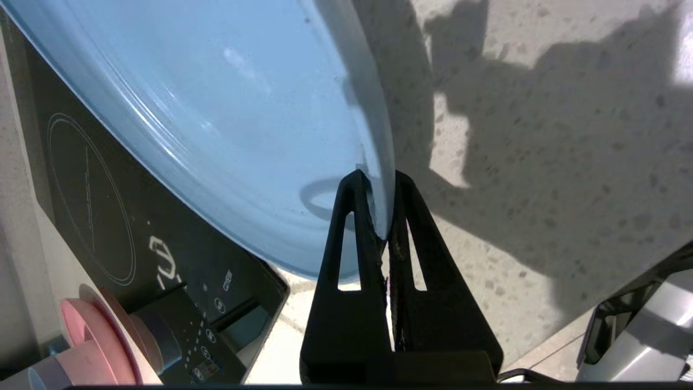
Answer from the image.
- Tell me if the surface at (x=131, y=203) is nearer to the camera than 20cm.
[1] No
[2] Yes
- 1
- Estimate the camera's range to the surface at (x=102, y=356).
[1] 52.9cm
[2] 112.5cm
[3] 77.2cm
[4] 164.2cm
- 1
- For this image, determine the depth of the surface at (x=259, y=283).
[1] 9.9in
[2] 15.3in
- 1
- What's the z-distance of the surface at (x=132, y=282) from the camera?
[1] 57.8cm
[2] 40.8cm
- 2
